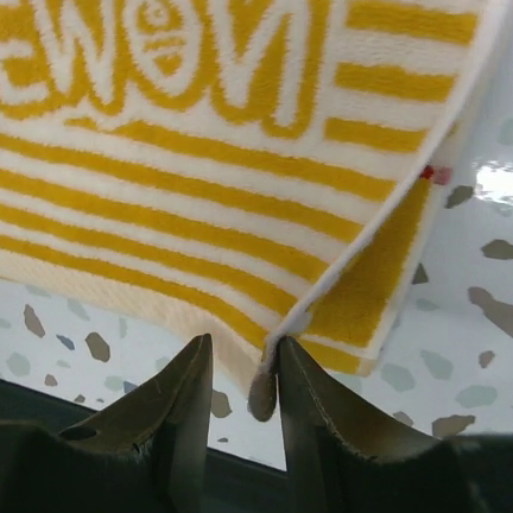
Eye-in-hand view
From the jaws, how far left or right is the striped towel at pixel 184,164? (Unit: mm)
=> 22 to the left
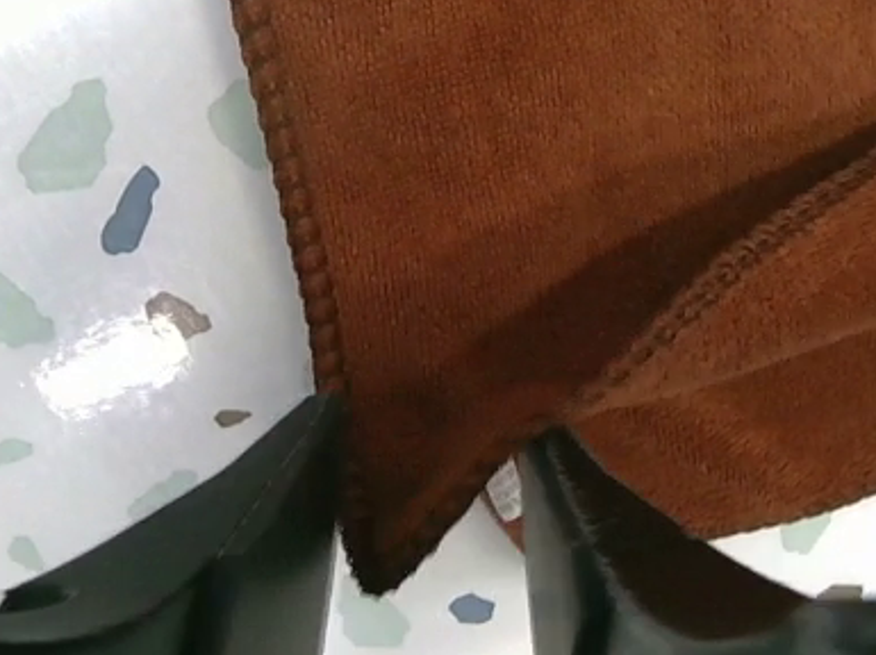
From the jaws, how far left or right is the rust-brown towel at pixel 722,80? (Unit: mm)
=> 51 to the right
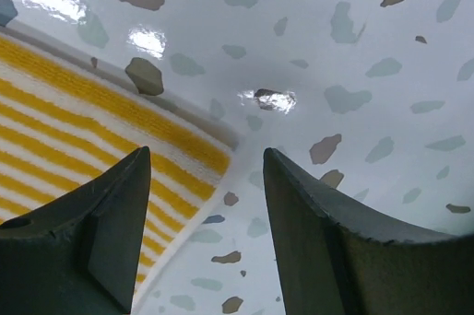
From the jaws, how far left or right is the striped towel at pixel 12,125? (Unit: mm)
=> 96 to the left
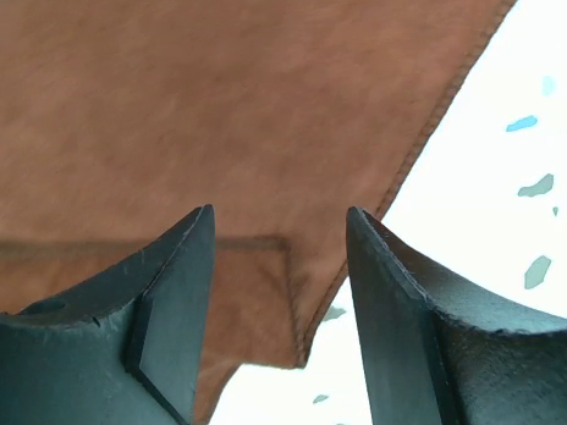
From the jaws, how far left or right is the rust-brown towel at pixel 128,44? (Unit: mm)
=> 61 to the left
